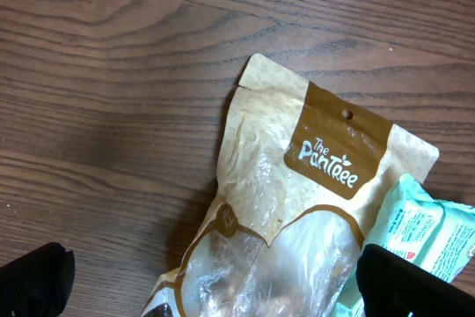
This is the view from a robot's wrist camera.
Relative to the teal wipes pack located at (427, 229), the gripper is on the left.
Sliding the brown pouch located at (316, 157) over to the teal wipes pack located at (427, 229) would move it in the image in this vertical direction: down.
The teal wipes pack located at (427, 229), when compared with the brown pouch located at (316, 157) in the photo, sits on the right.
